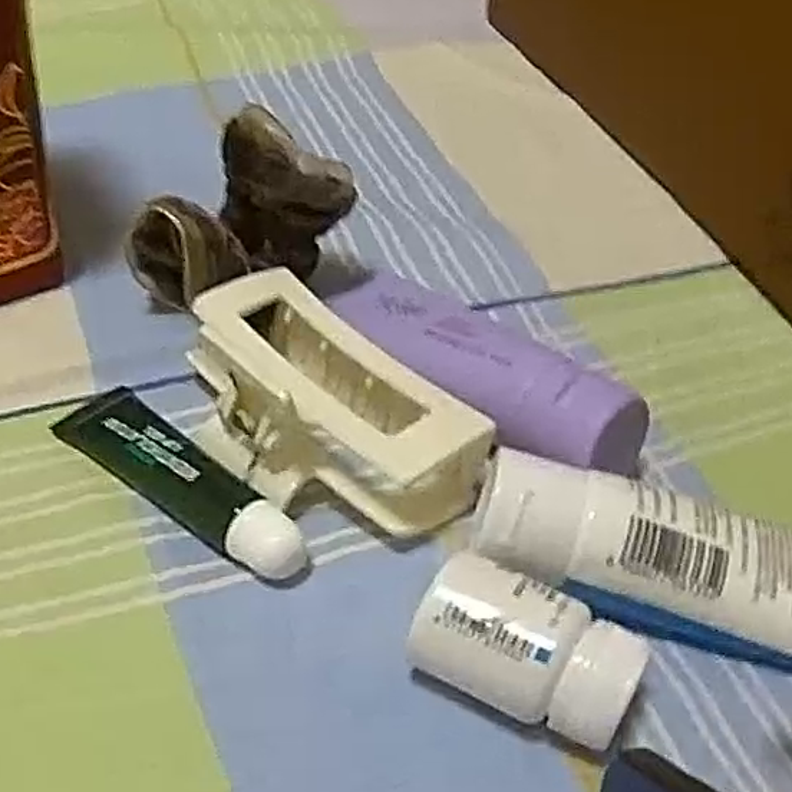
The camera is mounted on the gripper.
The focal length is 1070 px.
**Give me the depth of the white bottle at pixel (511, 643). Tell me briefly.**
In this image, the depth of the white bottle at pixel (511, 643) is roughly 20.8 cm.

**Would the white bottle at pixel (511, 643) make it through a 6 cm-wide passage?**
yep

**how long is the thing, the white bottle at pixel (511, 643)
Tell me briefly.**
The object referred to as the white bottle at pixel (511, 643) is roughly 4.7 cm long.

